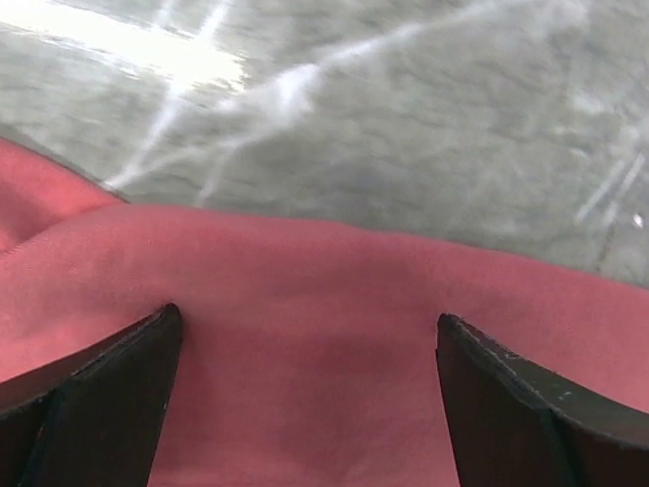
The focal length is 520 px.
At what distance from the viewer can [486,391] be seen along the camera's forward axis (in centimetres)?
10.2

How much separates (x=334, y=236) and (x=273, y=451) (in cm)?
7.1

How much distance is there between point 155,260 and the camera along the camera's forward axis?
143 millimetres

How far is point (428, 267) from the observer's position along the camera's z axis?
0.506 ft

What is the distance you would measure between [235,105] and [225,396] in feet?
0.282

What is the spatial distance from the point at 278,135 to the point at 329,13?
3.6cm

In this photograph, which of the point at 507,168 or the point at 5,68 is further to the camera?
the point at 507,168

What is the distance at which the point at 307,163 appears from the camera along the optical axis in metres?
0.152

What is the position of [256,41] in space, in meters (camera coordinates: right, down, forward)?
(-0.019, -0.055, 0.144)

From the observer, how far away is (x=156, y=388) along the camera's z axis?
0.430 feet

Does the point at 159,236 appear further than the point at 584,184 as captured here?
No

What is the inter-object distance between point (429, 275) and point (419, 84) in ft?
0.185

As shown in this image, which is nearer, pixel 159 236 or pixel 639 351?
pixel 159 236

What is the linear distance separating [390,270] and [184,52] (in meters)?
0.083

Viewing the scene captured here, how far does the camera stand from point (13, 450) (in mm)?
72

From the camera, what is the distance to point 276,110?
148 millimetres

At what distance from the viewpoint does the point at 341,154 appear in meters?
0.152

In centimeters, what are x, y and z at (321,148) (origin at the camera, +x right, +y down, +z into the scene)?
(-0.1, -2.7, 15.1)

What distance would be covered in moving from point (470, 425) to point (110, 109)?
0.122 metres

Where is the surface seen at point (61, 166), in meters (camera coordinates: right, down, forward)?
(-0.071, -0.021, 0.141)

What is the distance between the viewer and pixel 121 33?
0.138m
